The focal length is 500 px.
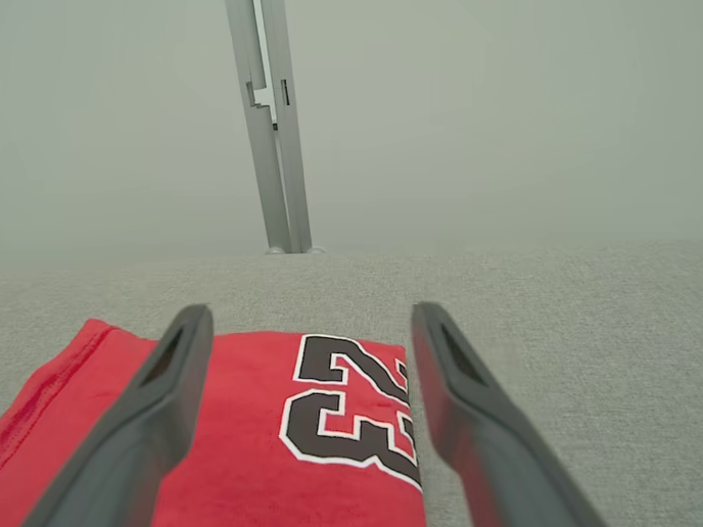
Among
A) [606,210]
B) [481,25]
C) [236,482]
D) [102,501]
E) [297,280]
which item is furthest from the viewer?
[606,210]

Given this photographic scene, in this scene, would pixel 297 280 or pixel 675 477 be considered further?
pixel 297 280

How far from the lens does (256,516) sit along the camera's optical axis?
8.06 inches

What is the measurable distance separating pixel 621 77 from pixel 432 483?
25.42 inches

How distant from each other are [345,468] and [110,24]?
0.750 meters

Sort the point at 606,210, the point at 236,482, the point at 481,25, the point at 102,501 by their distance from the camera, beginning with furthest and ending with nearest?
the point at 606,210 → the point at 481,25 → the point at 236,482 → the point at 102,501

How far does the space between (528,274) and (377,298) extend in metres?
0.129

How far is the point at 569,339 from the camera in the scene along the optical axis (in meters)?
0.346

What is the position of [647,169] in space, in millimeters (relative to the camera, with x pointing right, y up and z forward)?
(407, 130, 745)

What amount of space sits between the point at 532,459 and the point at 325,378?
0.661 feet

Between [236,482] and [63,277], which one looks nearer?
[236,482]

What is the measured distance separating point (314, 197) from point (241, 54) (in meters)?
0.235

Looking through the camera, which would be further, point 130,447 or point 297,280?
point 297,280

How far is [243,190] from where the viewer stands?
32.04 inches

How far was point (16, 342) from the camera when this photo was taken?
1.238 feet

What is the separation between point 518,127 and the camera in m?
0.732

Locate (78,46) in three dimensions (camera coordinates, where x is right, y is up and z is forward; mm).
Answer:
(-413, 331, 728)

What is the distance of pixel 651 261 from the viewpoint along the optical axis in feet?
1.470

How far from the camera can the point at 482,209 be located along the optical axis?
78.9 cm

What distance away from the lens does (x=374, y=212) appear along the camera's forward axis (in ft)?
2.641

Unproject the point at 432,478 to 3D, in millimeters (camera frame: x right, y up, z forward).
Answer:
(39, -105, 249)

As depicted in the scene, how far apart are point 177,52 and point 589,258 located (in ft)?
2.008

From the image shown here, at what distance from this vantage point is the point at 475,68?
2.303 ft
